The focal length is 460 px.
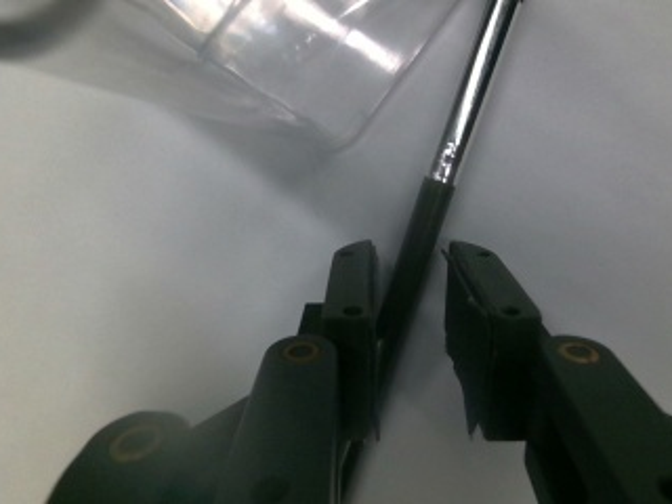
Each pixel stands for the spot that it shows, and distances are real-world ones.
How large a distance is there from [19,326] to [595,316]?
0.505 feet

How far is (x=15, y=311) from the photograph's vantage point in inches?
5.31

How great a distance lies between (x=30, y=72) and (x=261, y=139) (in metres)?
0.063

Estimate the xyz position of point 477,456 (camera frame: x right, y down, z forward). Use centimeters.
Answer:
(3.6, 5.2, 11.4)

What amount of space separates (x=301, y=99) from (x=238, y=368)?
0.232 feet

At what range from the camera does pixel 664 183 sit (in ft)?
0.312

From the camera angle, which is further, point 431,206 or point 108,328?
point 108,328

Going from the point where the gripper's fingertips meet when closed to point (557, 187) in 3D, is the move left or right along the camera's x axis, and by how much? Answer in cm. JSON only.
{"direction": "right", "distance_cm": 3.3}

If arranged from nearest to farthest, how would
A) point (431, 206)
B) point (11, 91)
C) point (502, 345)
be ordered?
1. point (502, 345)
2. point (431, 206)
3. point (11, 91)

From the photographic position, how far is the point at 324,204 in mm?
111

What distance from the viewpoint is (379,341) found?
11.0 centimetres

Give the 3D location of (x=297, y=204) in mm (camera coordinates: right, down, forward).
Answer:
(-9, -12, 113)

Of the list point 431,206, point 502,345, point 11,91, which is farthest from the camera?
point 11,91

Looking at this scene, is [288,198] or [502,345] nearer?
[502,345]

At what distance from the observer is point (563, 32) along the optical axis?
3.72 inches

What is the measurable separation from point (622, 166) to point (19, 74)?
149 millimetres

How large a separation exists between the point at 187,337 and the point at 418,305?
0.062 m

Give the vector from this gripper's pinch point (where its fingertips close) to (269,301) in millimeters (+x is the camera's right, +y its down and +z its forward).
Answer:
(-34, 4, 7)

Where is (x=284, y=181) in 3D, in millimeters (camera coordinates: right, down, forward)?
(-12, -17, 112)

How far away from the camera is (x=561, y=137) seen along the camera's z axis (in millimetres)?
98

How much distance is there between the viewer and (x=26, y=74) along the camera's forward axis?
12.2 cm

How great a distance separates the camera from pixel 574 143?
9.8 centimetres

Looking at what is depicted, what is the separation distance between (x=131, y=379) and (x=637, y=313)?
0.132 m

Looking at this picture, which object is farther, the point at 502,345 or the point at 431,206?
the point at 431,206

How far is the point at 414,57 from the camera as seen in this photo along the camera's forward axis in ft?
0.332

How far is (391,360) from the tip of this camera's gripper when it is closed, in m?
0.019

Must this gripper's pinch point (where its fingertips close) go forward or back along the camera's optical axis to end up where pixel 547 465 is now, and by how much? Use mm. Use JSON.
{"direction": "back", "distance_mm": 46}
